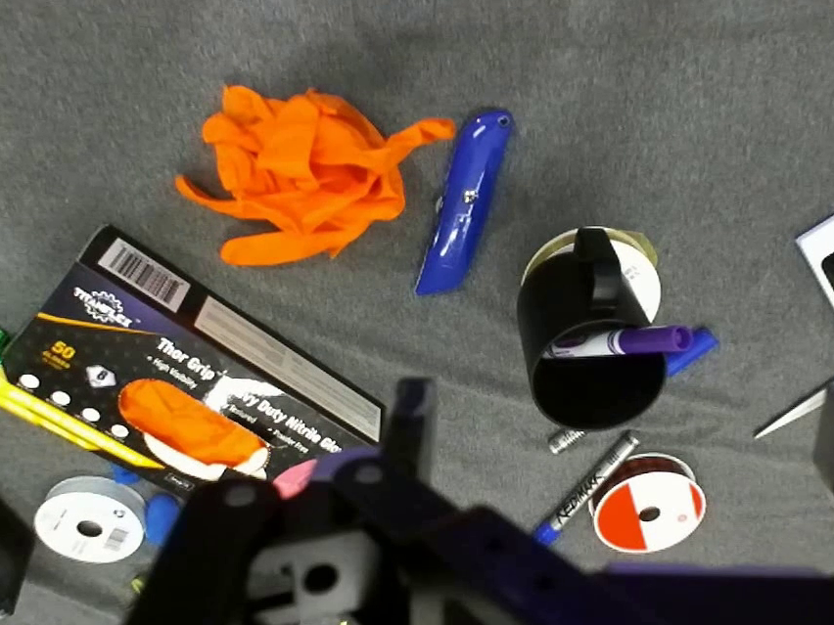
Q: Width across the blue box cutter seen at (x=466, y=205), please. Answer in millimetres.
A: My estimate is 33 millimetres.
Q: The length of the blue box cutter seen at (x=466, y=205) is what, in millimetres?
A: Roughly 133 millimetres.
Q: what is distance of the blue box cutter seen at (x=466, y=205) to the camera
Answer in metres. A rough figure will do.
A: About 0.49 metres.
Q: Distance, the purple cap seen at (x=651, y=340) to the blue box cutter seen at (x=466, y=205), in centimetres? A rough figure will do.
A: It's about 17 centimetres.
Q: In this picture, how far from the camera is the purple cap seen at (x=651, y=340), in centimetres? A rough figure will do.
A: That's 39 centimetres.
